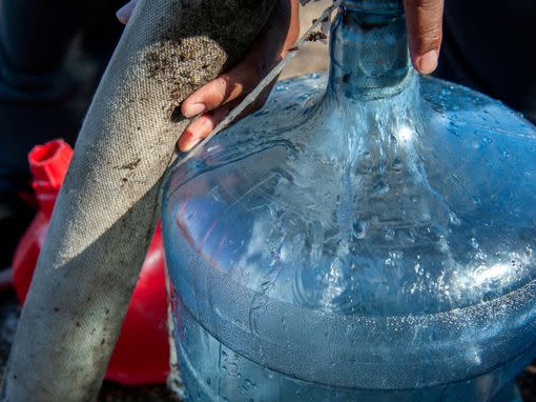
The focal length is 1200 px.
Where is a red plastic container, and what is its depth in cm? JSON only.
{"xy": [147, 294], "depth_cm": 94.8}
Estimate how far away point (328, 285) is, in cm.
74.9
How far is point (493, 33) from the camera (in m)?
0.981
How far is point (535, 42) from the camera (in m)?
0.975
